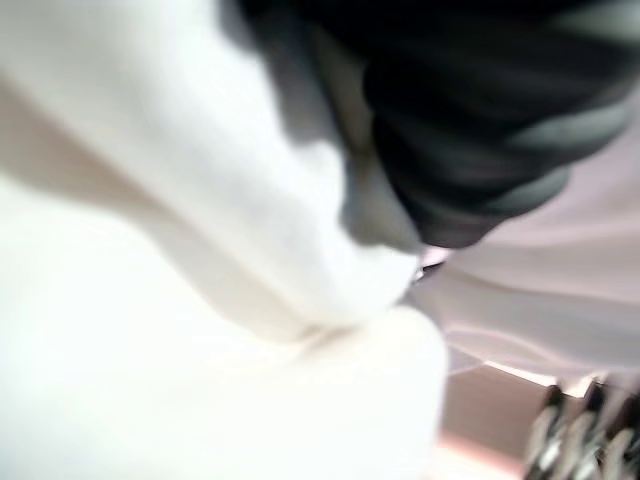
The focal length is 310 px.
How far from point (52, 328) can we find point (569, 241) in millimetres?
131

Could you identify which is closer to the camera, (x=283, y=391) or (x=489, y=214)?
(x=489, y=214)

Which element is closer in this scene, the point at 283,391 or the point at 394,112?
the point at 394,112

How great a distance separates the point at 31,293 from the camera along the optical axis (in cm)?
6.1

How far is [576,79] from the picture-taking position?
5.2 centimetres

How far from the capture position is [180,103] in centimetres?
5.7

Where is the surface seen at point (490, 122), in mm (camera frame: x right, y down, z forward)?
(32, -26, 61)

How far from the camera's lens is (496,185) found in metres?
0.071

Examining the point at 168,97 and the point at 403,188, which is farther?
the point at 403,188

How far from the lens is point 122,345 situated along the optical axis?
0.069m

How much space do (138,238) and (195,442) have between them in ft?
0.157

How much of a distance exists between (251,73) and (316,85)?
16 mm

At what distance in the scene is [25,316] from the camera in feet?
0.196

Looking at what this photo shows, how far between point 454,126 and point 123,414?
8.9cm

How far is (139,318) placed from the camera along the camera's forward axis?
73 millimetres

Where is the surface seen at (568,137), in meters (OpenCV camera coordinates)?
(0.046, -0.023, 0.060)

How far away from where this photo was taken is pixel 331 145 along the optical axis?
2.98 inches

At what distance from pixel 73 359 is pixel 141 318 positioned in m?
0.014

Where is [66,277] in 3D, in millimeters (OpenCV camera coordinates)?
(-54, 4, 64)

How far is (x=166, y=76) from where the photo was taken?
2.14 inches
